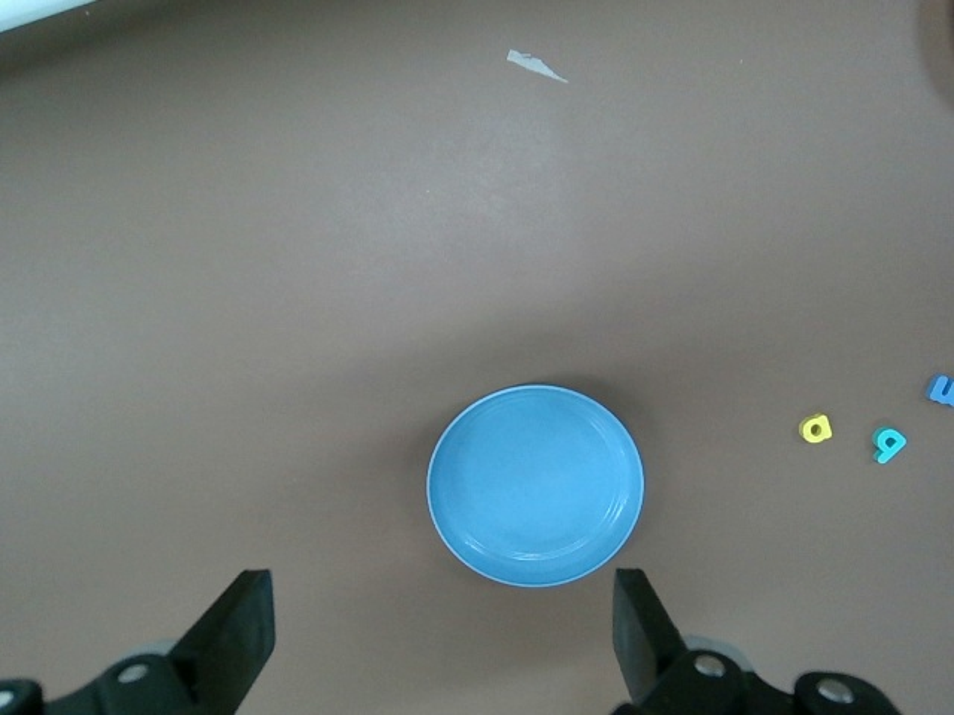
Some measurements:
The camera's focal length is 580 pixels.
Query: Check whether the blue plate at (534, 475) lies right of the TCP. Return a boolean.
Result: true
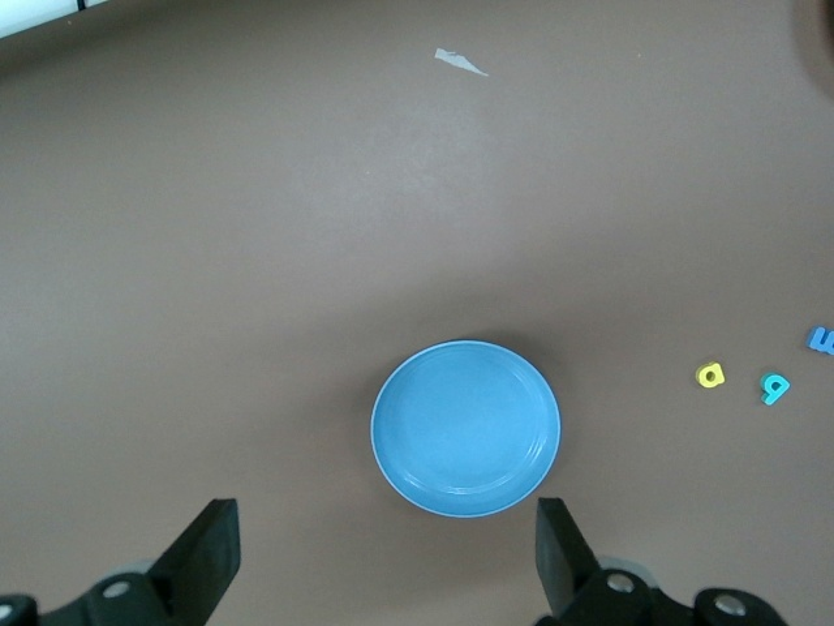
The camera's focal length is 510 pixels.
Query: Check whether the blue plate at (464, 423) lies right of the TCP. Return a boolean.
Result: true
